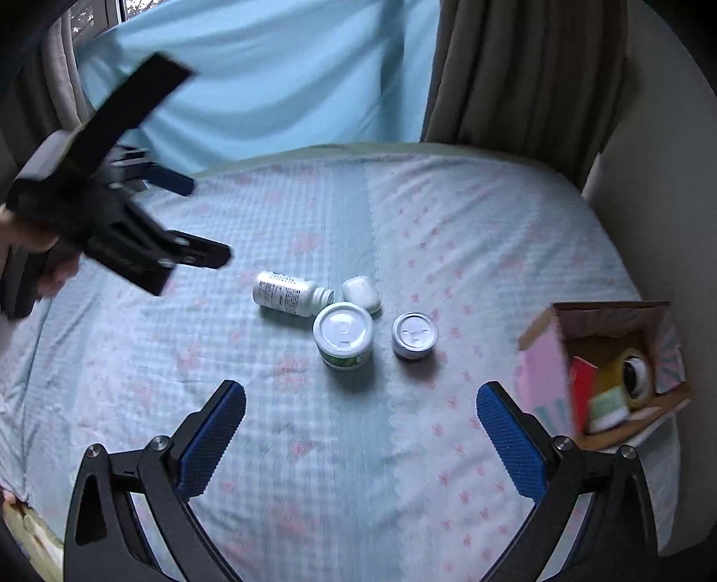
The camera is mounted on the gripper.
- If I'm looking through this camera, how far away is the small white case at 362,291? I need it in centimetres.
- Around 37.2 centimeters
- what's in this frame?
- A few small containers sit on a patterned sheet, with an open box of items at the right, a hand holding a black gripper device at the left, and gripper jaws at the bottom.
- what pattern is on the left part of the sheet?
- pale checks with faint pink flowers
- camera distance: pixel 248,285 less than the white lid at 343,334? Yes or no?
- No
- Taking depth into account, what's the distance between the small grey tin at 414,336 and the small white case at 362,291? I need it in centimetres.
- Around 9.9 centimeters
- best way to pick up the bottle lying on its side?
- grip gently across the middle of its body
